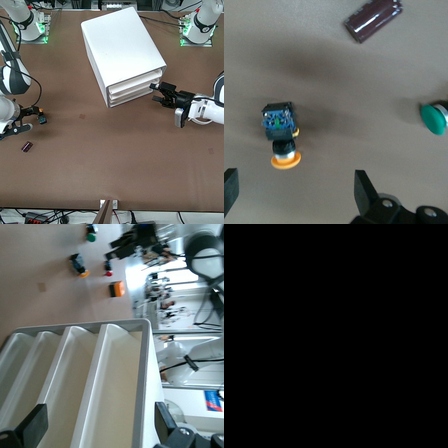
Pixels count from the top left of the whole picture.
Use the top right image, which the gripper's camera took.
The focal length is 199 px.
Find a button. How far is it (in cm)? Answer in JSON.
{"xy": [281, 137], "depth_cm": 24.0}
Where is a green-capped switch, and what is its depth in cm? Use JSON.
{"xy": [440, 116], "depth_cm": 22.5}
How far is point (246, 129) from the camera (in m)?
0.27
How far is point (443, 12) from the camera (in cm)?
21.2
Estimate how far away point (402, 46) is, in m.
0.23
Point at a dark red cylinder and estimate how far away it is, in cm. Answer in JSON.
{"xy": [374, 15], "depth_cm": 19.4}
